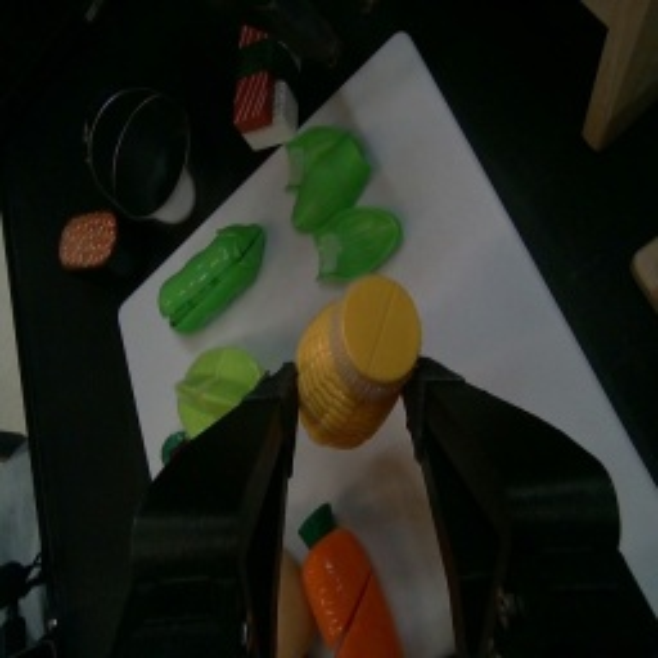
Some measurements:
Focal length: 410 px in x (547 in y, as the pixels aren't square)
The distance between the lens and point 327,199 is 0.245 m.
